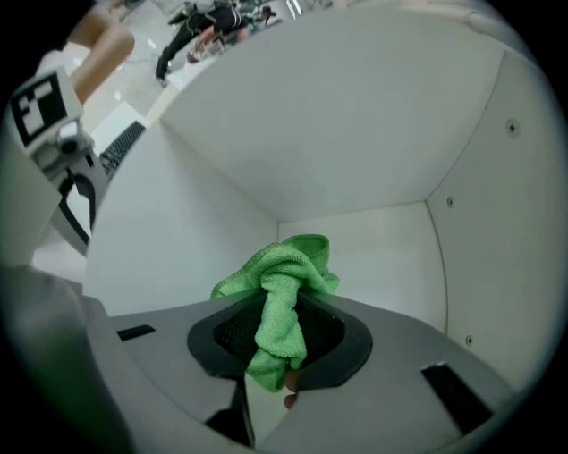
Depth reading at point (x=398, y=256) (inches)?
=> Around 6.7 inches.
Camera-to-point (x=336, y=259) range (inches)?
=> Around 8.3 inches.
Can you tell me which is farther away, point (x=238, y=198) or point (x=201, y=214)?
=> Point (x=238, y=198).
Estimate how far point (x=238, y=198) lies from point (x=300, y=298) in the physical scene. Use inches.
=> Around 5.6 inches.
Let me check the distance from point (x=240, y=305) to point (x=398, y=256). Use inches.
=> Around 8.9 inches.
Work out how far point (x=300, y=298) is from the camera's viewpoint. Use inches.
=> Around 3.7 inches.
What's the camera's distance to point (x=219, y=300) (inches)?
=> Around 3.0 inches.
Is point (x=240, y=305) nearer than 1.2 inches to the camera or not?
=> No.
